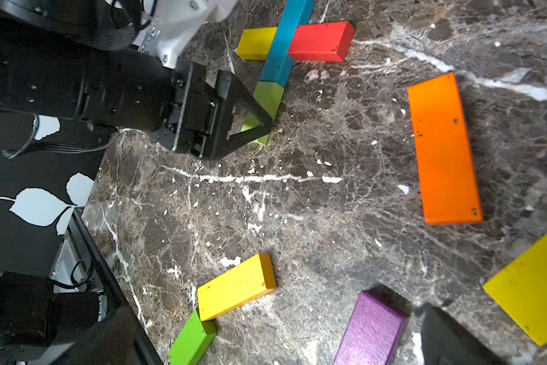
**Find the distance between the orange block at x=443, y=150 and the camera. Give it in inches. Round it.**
7 in

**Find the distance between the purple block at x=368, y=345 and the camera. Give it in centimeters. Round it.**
18 cm

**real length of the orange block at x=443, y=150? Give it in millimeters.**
89 mm

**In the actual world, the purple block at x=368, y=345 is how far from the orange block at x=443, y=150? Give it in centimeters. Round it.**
12 cm

